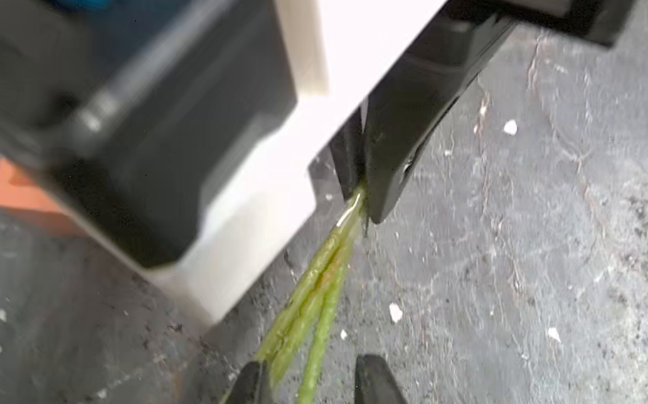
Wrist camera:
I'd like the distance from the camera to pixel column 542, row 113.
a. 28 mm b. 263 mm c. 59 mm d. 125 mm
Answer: b
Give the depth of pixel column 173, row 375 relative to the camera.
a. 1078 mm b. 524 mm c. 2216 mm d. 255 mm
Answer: d
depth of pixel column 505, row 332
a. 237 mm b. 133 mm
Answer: a
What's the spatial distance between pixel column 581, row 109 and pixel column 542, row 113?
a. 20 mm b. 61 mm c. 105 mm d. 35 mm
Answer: a
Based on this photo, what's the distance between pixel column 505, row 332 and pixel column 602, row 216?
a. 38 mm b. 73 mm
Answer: b
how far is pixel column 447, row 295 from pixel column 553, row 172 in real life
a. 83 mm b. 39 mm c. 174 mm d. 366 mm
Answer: a
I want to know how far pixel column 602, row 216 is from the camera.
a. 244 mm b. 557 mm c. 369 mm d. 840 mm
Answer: a
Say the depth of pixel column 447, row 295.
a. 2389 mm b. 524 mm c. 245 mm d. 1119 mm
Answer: c
